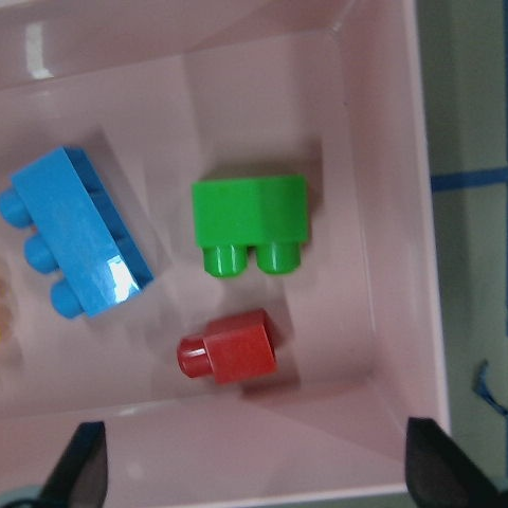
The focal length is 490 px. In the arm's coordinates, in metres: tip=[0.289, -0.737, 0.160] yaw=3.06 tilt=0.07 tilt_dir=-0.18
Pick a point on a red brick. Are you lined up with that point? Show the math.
Red brick: pixel (229, 348)
Where the gripper would land: (255, 331)
Offset right in the picture ≈ -0.016 m
Offset up in the picture ≈ -0.010 m
Picture right, in the arm's axes = (cos(yaw), sin(yaw)) = (cos(3.06), sin(3.06)) = (-0.997, 0.082)
Picture up, in the arm's axes = (-sin(yaw), cos(yaw)) = (-0.082, -0.997)
Move = offset right × picture right + offset up × picture up = -0.016 × (-0.997, 0.082) + (-0.010) × (-0.082, -0.997) = (0.017, 0.009) m
New position = tip + move = (0.289, -0.737) + (0.017, 0.009) = (0.306, -0.728) m
Length of the move = √(0.017² + 0.009²) = 0.019 m
Lined up (within 0.02 m)? 0.019 < 0.02, so yes
